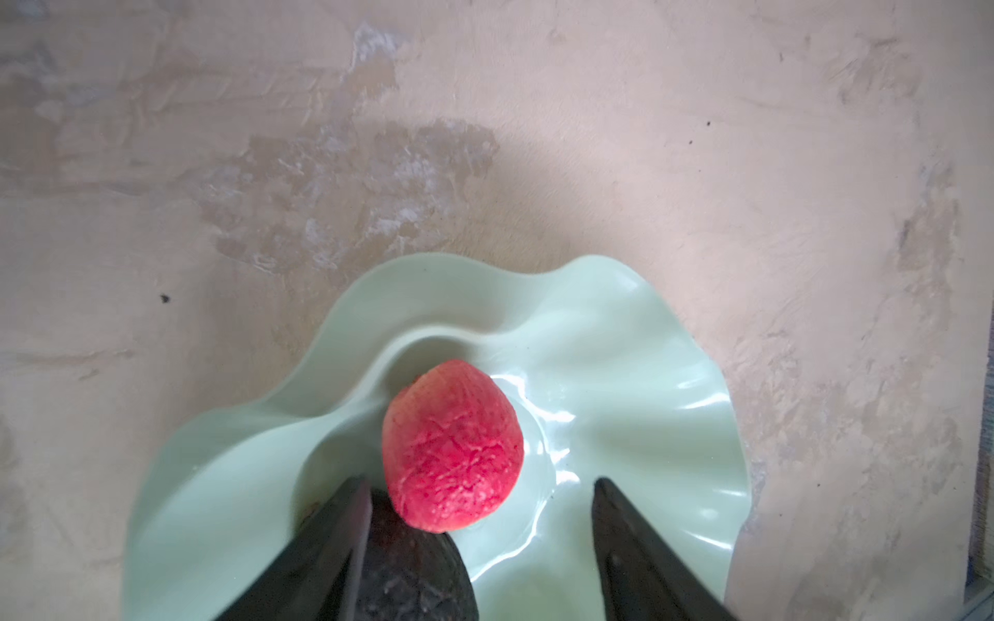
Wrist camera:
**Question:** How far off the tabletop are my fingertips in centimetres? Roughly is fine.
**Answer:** The tool tip's height over the tabletop is 8 cm.

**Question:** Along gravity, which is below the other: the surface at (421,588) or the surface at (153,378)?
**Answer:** Of the surface at (421,588) and the surface at (153,378), the surface at (153,378) is lower.

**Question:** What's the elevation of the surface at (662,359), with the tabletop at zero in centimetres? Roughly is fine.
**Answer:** The surface at (662,359) is 6 cm above the tabletop.

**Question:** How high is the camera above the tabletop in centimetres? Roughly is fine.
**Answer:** The lens's height over the tabletop is 16 cm.

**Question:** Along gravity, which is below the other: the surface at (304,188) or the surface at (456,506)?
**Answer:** The one that's lower is the surface at (304,188).

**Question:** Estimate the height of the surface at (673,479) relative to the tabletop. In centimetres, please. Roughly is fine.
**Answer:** Relative to the tabletop, the height of the surface at (673,479) is 4 cm.

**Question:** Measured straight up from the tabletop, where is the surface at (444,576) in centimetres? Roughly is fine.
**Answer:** Measured up from the tabletop, the surface at (444,576) is at 5 cm.

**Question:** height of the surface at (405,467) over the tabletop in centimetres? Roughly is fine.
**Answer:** Relative to the tabletop, the height of the surface at (405,467) is 5 cm.

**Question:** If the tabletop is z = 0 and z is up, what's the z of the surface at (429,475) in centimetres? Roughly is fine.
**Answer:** Relative to the tabletop, the height of the surface at (429,475) is 5 cm.

